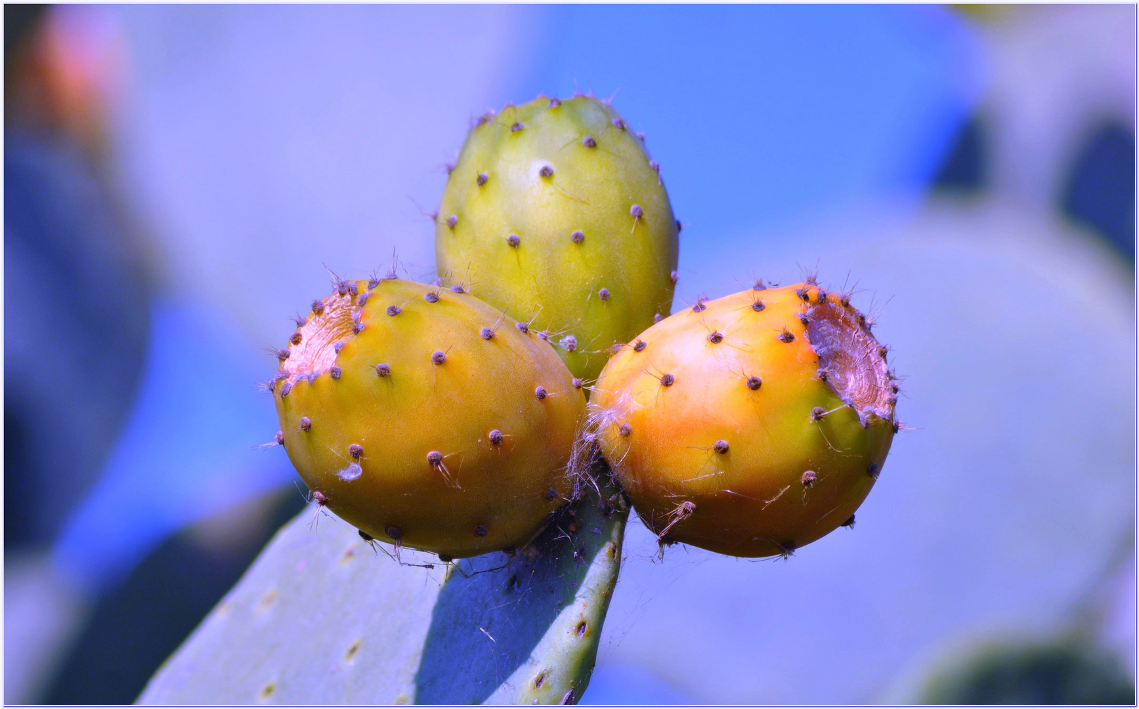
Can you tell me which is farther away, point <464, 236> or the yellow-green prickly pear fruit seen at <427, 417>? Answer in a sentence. From the camera's viewpoint, the farther of point <464, 236> and the yellow-green prickly pear fruit seen at <427, 417> is point <464, 236>.
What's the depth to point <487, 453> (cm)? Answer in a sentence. The z-distance from the camera to point <487, 453> is 20.0 centimeters.
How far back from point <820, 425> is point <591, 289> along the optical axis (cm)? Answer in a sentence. Relative to the camera, point <591, 289> is deeper than point <820, 425> by 4.2 centimeters.
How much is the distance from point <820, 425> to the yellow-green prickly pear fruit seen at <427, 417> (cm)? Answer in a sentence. The yellow-green prickly pear fruit seen at <427, 417> lies at a distance from point <820, 425> of about 7.7 centimeters.
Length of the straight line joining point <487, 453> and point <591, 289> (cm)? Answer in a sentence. The estimated distance from point <591, 289> to point <487, 453> is 5.8 centimeters.
